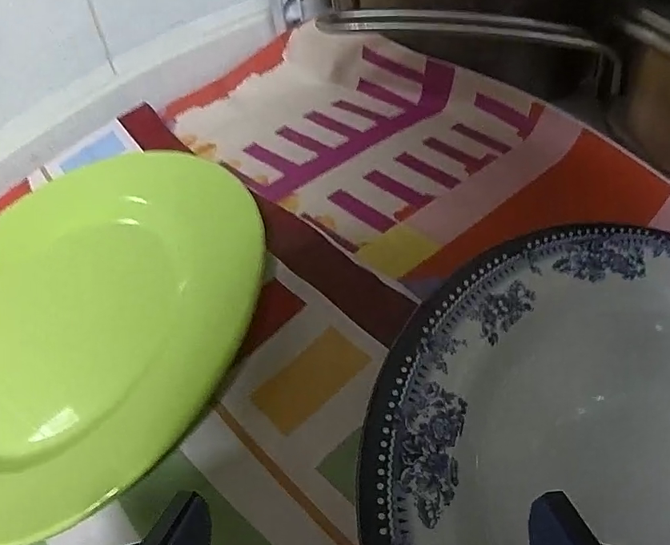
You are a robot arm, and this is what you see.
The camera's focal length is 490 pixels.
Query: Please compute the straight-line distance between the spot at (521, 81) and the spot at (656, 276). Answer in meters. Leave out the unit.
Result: 0.152
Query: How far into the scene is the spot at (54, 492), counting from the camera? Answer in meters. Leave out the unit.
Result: 0.132
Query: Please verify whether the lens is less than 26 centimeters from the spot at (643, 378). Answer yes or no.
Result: yes
